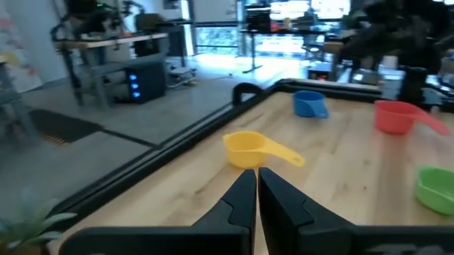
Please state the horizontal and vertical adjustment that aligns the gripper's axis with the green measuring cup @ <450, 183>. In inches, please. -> right by 11.3 in; down by 4.5 in
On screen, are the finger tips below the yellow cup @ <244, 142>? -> yes
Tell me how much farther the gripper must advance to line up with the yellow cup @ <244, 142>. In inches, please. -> about 12.9 in
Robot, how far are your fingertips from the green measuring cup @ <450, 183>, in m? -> about 0.362 m
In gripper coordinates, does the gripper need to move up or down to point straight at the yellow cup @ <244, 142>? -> down
